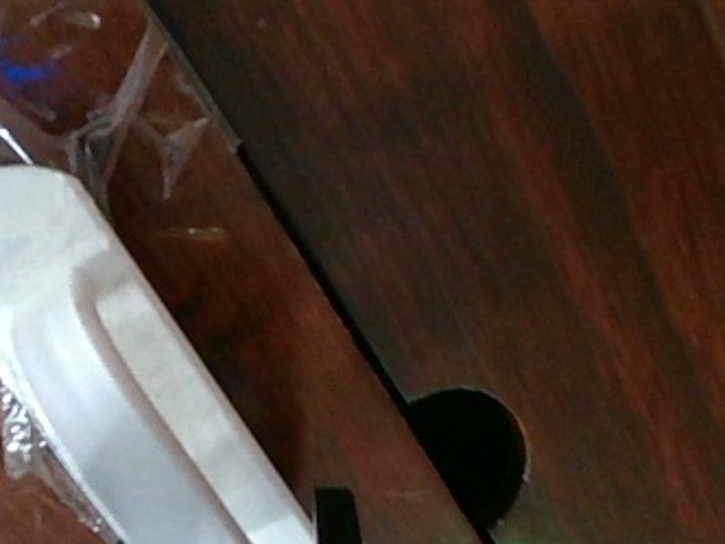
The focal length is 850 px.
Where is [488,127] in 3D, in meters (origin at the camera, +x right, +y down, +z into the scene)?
(0.027, -0.031, 0.185)

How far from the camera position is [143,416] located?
136 mm

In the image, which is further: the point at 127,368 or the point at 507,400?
the point at 507,400

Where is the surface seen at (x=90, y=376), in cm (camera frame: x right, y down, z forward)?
(-4.4, 1.7, 13.4)

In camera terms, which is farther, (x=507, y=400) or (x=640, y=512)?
(x=640, y=512)

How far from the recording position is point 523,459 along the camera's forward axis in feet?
0.71

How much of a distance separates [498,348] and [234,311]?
67 mm

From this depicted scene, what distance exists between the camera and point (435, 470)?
20.2 cm

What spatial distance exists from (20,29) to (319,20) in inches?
2.22

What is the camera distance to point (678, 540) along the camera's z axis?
0.793ft

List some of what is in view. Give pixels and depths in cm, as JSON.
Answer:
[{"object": "white bar handle", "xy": [108, 383], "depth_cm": 13.4}]

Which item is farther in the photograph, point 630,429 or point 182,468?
point 630,429

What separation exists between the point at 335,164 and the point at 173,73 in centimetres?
3.9

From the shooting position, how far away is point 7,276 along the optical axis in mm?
138

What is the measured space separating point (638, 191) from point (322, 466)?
0.322 feet

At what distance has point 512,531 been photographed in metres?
0.22

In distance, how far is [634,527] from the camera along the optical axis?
0.770 feet

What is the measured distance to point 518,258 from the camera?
19.8 centimetres
